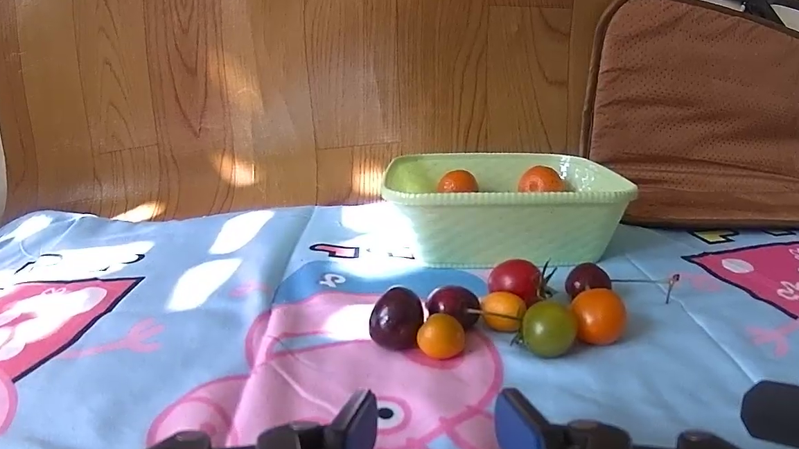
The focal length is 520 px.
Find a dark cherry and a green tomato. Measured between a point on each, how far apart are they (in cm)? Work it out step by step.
Dark cherry: at (396, 318), depth ≈ 24.4 cm
Green tomato: at (549, 328), depth ≈ 23.7 cm
Gap across the image ≈ 7.1 cm
Depth gap = 24.4 − 23.7 = 0.7 cm
Straight-line distance = √(gap across the image² + depth gap²) = √(7.1² + 0.7²) = 7.1 cm
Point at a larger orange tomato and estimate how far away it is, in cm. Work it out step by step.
Position in the image: (598, 314)
Edges: (593, 288), (607, 345)
Apparent size = √((607 − 593)² + (345 − 288)²) = 59 px
True size ≈ 2.9 cm
Distance = focal length × true size / apparent size = 520 × 2.9 / 59 = 25.6 cm
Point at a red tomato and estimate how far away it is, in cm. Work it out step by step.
Position in the image: (515, 278)
Edges: (491, 271), (541, 287)
Apparent size = √((541 − 491)² + (287 − 271)²) = 52 px
True size ≈ 2.9 cm
Distance = focal length × true size / apparent size = 520 × 2.9 / 52 = 29.0 cm
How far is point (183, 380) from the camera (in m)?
0.223
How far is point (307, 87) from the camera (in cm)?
48.1
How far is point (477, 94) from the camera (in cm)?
51.0
